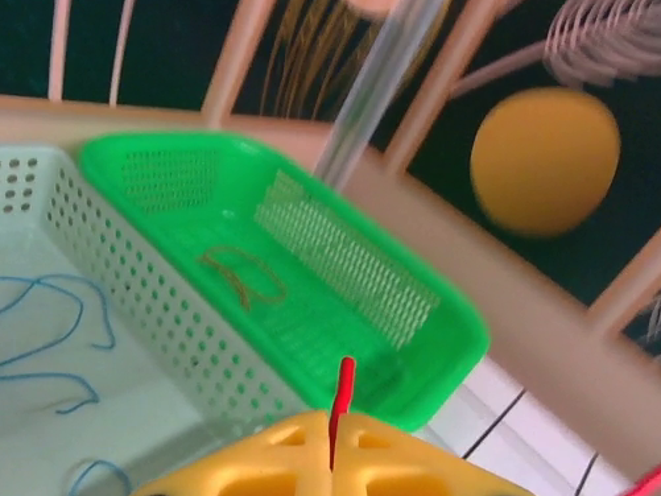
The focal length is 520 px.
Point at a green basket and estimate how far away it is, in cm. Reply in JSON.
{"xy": [317, 286], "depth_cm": 59.7}
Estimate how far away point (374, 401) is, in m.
0.492
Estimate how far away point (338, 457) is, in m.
0.074
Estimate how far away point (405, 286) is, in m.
0.553
